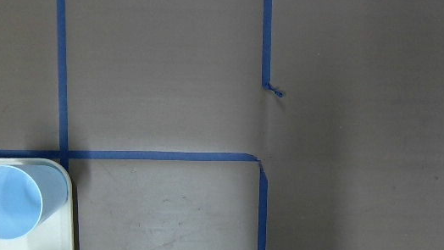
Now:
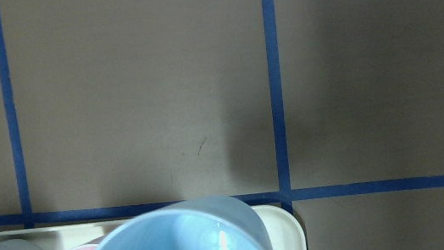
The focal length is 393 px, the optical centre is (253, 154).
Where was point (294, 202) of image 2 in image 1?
[70, 160]
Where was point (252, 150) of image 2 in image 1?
[41, 118]
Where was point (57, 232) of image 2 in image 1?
out of view
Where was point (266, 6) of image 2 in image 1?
[60, 16]
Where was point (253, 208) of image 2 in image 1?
[35, 160]
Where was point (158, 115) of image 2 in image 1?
out of view
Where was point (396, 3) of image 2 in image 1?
[151, 27]
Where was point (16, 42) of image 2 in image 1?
out of view
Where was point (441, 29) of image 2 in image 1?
[181, 50]
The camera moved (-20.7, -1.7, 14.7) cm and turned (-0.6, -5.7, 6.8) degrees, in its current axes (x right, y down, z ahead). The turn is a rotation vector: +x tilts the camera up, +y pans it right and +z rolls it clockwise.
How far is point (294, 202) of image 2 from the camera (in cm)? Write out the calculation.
In image 1: (70, 160)
Lens distortion: small
Without the rotation = (70, 160) rotated by (0.6, 5.7, -6.8) degrees = (117, 174)
Parallax in x = 117 - 294 = -177 px
Pixels from centre = 117 - 253 = -136 px
Depth = (focal length * move right - pixels from centre * move ahead) / parallax = (393 * (-20.7) - (-136) * 14.7) / (-177) = (-8135.1 - (-1999.2)) / (-177) = -6135.9 / (-177) = 34.7 cm
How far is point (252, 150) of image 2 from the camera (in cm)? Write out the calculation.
In image 1: (41, 118)
Lens distortion: small
Without the rotation = (41, 118) rotated by (0.6, 5.7, -6.8) degrees = (86, 138)
Parallax in x = 86 - 252 = -166 px
Pixels from centre = 86 - 253 = -167 px
Depth = (focal length * move right - pixels from centre * move ahead) / parallax = (393 * (-20.7) - (-167) * 14.7) / (-166) = (-8135.1 - (-2454.9)) / (-166) = -5680.2 / (-166) = 34.2 cm
